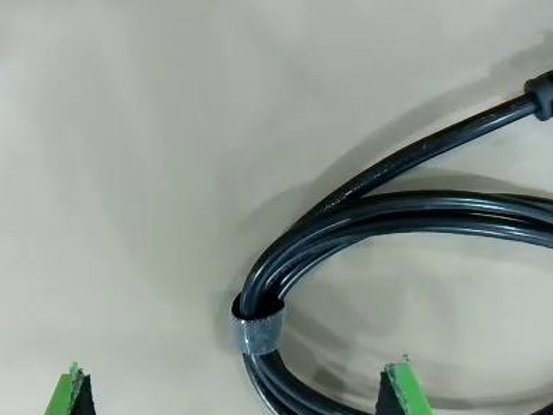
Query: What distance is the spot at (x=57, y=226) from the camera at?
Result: 17 centimeters
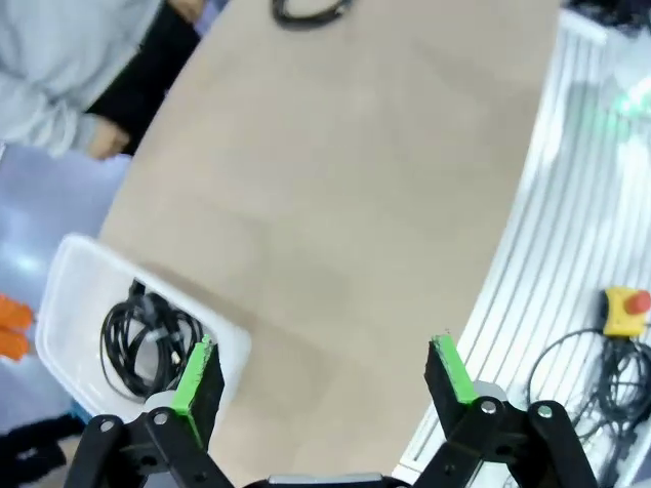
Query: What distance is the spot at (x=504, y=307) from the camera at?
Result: 56 centimeters
